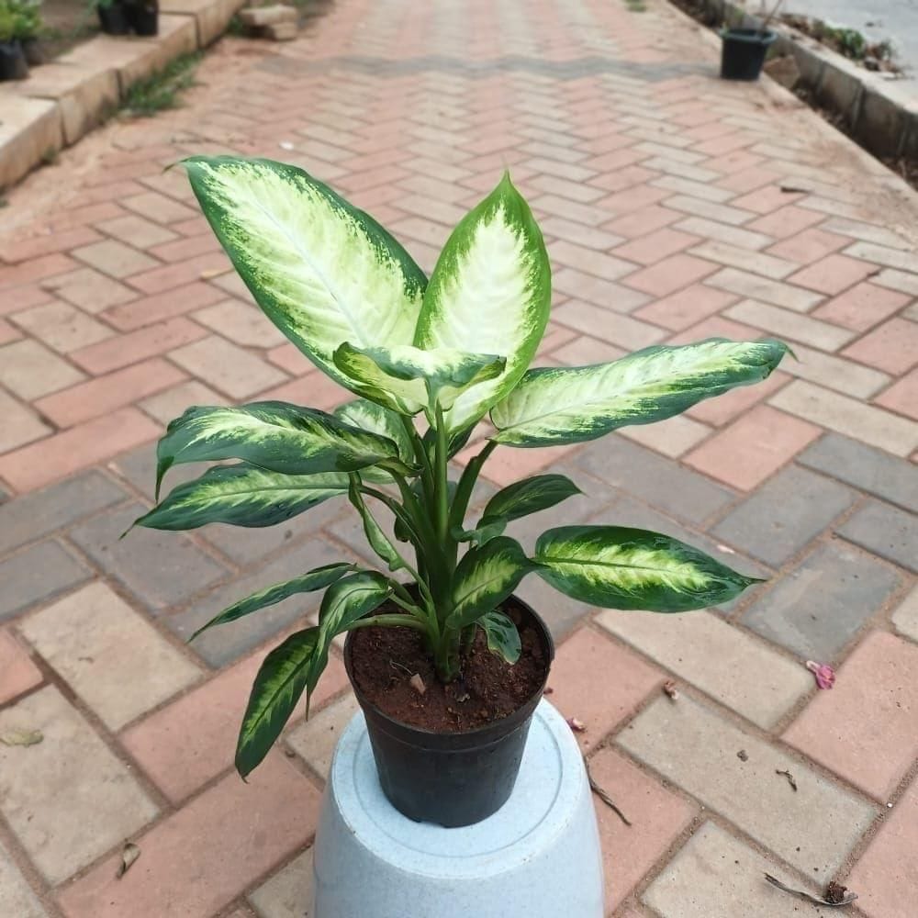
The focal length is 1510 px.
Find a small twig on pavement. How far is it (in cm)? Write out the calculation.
Location: (808, 895)
Opposite edges: (765, 878), (850, 903)
Span in pixels = sqrt((850 - 765)^2 + (903 - 878)^2) = 89 px
Actual span: about 6.5 cm
Distance from the camera = focal length * actual span / span in pixels = 1510 * 6.5 / 89 = 110.3 cm
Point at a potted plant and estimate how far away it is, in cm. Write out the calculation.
Location: (394, 464)
Opposite edges: (330, 188), (504, 799)
Span in pixels = sqrt((504 - 330)^2 + (799 - 188)^2) = 635 px
Actual span: about 36.2 cm
Distance from the camera = focal length * actual span / span in pixels = 1510 * 36.2 / 635 = 86.1 cm
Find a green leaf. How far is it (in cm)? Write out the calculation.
Location: (629, 388)
Opposite edges: (494, 424), (786, 350)
Span in pixels = sqrt((786 - 494)^2 + (424 - 350)^2) = 301 px
Actual span: about 17.0 cm
Distance from the camera = focal length * actual span / span in pixels = 1510 * 17.0 / 301 = 85.3 cm
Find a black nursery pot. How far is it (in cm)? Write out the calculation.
Location: (451, 758)
Opposite edges: (386, 795), (554, 655)
Span in pixels = sqrt((554 - 386)^2 + (795 - 655)^2) = 219 px
Actual span: about 13.4 cm
Distance from the camera = focal length * actual span / span in pixels = 1510 * 13.4 / 219 = 92.4 cm
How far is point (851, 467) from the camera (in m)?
1.59
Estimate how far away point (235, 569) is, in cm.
142.6
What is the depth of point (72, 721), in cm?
124.4
